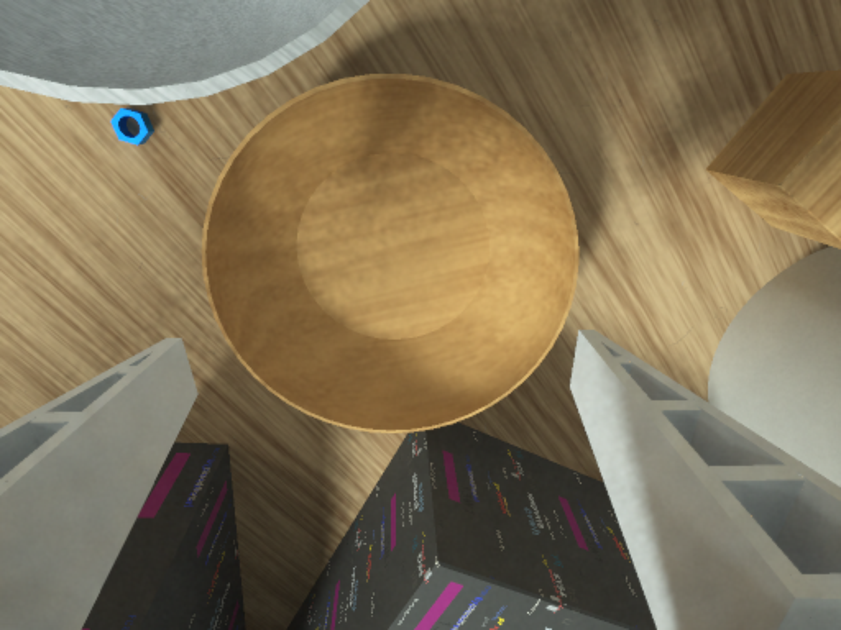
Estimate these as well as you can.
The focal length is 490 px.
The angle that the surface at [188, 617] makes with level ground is 90 degrees.
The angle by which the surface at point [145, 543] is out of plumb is 0 degrees.
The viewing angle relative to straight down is 24 degrees.
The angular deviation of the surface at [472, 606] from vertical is 90 degrees.
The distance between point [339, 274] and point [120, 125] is 8.2 cm.
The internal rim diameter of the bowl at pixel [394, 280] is 11.0 cm.
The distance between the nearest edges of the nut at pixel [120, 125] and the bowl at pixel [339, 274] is 3.7 cm.
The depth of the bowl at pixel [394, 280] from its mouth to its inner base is 2.9 cm.
